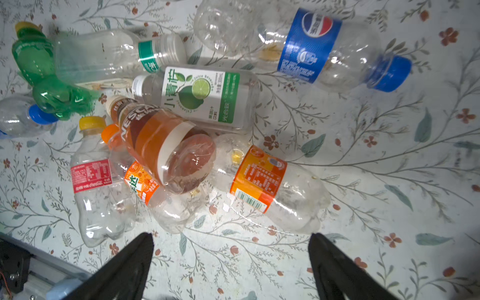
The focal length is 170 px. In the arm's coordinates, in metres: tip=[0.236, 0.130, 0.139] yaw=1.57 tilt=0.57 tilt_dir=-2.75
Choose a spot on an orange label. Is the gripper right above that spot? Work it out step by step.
Orange label: pixel (262, 182)
Going straight down, the gripper lands at: (247, 204)
Offset right in the picture ≈ 0.015 m
Offset up in the picture ≈ 0.022 m
Picture right, in the arm's axes = (cos(yaw), sin(yaw)) = (cos(1.57), sin(1.57)) = (0.001, 1.000)
Picture up, in the arm's axes = (-sin(yaw), cos(yaw)) = (-1.000, 0.001)
Move = offset right * picture right + offset up * picture up = 0.015 * (0.001, 1.000) + 0.022 * (-1.000, 0.001) = (-0.022, 0.015) m
New position = tip + move = (0.236, 0.130) + (-0.022, 0.015) = (0.214, 0.145) m
Length of the move = sqrt((-0.022)^2 + 0.015^2) = 0.027 m
Lined up (within 0.02 m)? 0.027 >= 0.02, so no
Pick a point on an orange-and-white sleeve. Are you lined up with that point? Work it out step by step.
Orange-and-white sleeve: pixel (166, 145)
Going straight down, the gripper lands at: (247, 204)
Offset right in the picture ≈ -0.059 m
Offset up in the picture ≈ 0.054 m
Picture right, in the arm's axes = (cos(yaw), sin(yaw)) = (cos(1.57), sin(1.57)) = (0.001, 1.000)
Picture up, in the arm's axes = (-sin(yaw), cos(yaw)) = (-1.000, 0.001)
Move = offset right * picture right + offset up * picture up = -0.059 * (0.001, 1.000) + 0.054 * (-1.000, 0.001) = (-0.054, -0.059) m
New position = tip + move = (0.236, 0.130) + (-0.054, -0.059) = (0.182, 0.071) m
Length of the move = sqrt((-0.054)^2 + (-0.059)^2) = 0.080 m
Lined up (within 0.02 m)? 0.080 >= 0.02, so no
